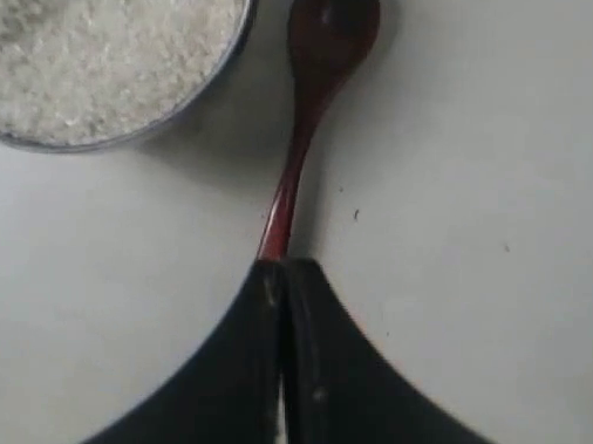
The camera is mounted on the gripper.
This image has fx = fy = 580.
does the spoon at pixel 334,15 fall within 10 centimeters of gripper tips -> no
